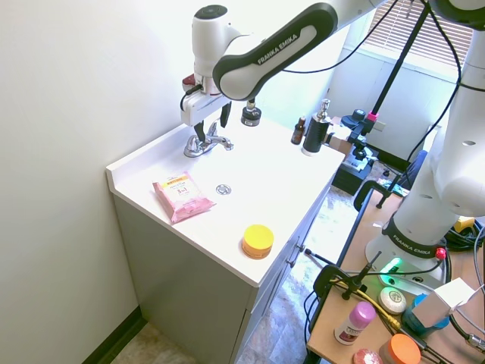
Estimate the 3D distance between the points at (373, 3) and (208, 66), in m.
0.344
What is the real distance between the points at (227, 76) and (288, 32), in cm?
13.7
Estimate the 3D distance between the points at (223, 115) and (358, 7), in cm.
46.1
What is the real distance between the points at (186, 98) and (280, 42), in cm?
27.7
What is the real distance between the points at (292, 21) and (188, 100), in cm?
30.8
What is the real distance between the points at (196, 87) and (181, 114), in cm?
8.0
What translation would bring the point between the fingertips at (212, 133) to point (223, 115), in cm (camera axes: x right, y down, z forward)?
3.5, -4.7, -2.0
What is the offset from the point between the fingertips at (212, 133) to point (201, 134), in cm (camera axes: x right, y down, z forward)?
-2.4, 1.4, -5.9
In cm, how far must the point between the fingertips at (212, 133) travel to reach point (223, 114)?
6.7
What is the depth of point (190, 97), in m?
0.717
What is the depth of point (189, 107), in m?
0.716
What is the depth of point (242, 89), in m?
0.592
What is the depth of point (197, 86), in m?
0.718
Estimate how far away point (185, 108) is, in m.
0.726
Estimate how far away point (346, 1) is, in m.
0.486
